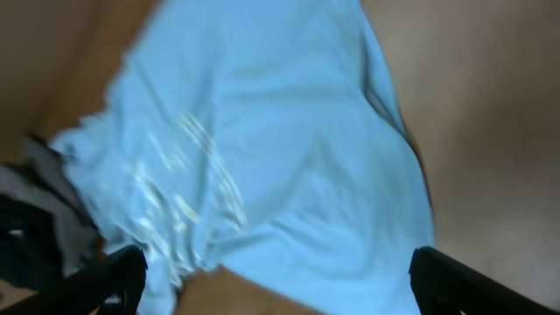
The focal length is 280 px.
range the surface at 107,227 to the surface at 222,224 ... 31.0 cm
3D distance between the surface at 444,300 and the surface at 67,209 ... 67.2 cm
distant one of the surface at 444,300, the surface at 557,102 ... the surface at 557,102
dist the surface at 128,276 to the surface at 413,14 ... 27.7 cm
the surface at 67,209 camera depth ... 56.0 cm
the surface at 107,227 distance from viewpoint ... 57.2 cm
